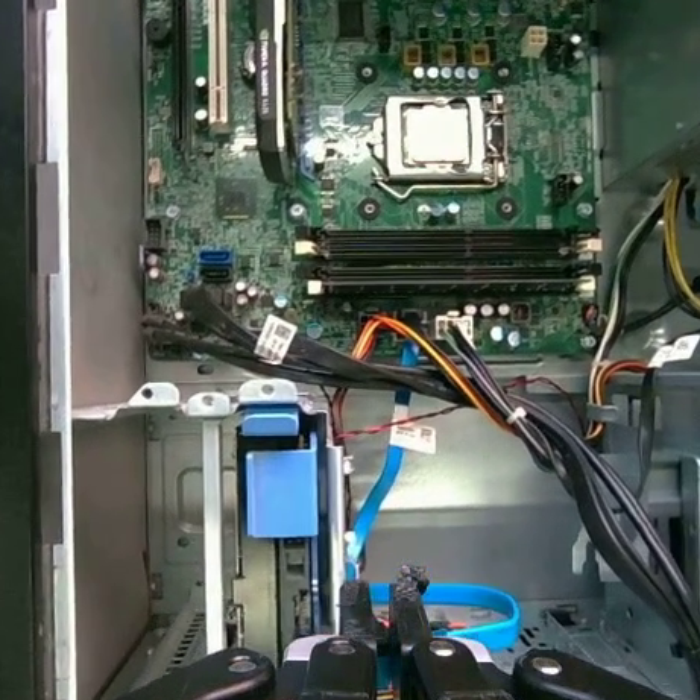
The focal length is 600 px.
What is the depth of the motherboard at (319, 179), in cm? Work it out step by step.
Physical size ≈ 24.2 cm
Edge pixels: (146, 179), (594, 179)
Size in pixels = 594 - 146 = 448 px
Distance from the camera = focal length · physical size / size in pixels = 600 · 24.2 / 448 = 32.4 cm
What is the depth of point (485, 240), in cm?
31.9
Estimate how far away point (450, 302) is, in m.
0.32
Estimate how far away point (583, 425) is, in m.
0.33
